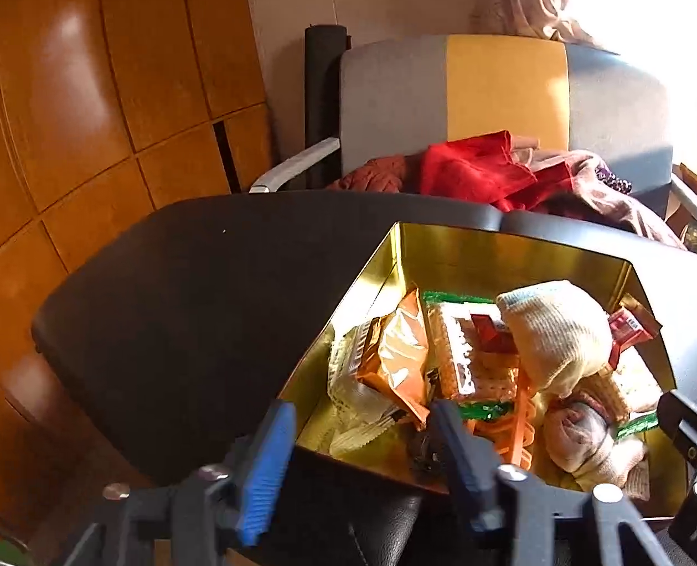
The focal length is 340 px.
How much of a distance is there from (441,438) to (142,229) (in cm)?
87.4

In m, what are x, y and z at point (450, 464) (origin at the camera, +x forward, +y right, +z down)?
(0.083, 0.029, 0.051)

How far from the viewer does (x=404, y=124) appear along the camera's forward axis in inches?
39.79

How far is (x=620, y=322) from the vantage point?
172 millimetres

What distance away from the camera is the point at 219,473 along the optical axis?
72 millimetres

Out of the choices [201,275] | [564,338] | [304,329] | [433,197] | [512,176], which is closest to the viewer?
[564,338]

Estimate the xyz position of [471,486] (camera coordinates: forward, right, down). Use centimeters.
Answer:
(6.7, 3.0, 4.9)

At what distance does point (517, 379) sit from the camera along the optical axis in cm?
18.4

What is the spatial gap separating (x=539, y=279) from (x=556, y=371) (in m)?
0.214

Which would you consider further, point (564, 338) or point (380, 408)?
point (380, 408)

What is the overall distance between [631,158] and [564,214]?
478 mm

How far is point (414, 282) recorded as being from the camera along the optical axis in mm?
411

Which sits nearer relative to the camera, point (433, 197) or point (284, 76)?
point (433, 197)

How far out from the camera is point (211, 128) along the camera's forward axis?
3.904 ft

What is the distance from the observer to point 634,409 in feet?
0.467

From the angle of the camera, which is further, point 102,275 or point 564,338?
point 102,275

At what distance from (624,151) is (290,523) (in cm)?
114.8

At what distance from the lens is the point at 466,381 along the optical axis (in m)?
0.199

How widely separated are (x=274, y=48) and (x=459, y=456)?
1710mm

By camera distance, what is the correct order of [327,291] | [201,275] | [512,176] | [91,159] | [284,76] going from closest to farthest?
[327,291]
[201,275]
[512,176]
[91,159]
[284,76]

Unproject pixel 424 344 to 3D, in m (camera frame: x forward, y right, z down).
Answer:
(0.226, 0.052, 0.042)

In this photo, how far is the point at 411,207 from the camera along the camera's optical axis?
1.805 ft

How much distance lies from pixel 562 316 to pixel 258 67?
5.492 feet
